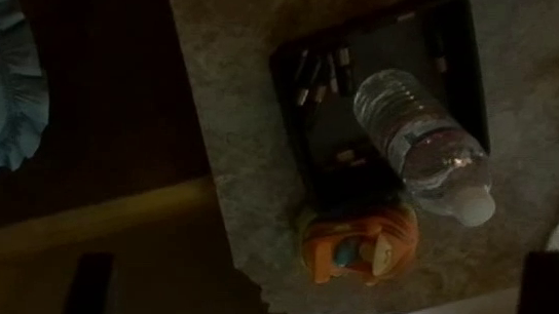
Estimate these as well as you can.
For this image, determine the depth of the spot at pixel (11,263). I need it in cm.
About 121.7 cm from the camera.
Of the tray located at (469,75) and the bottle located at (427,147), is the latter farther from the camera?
No.
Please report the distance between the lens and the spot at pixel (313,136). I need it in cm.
Approximately 72.8 cm.
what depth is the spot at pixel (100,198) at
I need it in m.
1.290 m, roughly.
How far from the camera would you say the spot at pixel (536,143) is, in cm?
Its depth is about 78.8 cm.
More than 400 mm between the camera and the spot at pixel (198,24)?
Yes.
